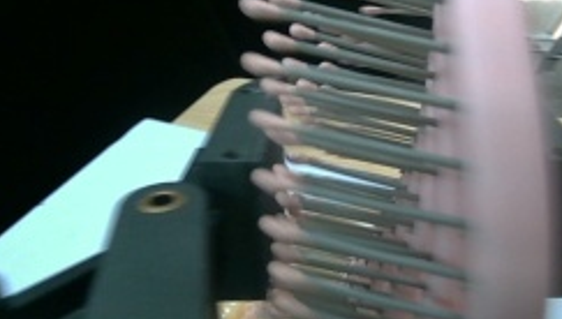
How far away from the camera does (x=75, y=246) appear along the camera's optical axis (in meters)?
0.406

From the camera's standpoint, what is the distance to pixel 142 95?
1.192 metres

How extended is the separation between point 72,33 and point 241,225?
43.10 inches

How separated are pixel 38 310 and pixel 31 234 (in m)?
0.403

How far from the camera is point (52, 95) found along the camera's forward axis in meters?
1.068

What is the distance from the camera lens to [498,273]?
60 millimetres

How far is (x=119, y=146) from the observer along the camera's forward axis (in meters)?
0.497

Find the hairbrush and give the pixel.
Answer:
(479,139)

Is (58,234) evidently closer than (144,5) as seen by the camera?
Yes

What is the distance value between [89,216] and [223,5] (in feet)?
3.001

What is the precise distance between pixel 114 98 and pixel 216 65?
26.3 cm

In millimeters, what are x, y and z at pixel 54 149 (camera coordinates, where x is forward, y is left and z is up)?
(1099, 465, 24)

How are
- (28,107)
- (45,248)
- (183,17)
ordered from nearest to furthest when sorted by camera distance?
1. (45,248)
2. (28,107)
3. (183,17)

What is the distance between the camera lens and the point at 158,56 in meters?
1.188

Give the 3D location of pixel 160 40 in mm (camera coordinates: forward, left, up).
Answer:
(1182, 273, 277)

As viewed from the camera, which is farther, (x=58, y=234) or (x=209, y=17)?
(x=209, y=17)

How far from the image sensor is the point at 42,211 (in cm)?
45.6

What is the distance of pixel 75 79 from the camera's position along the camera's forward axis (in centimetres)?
109.1
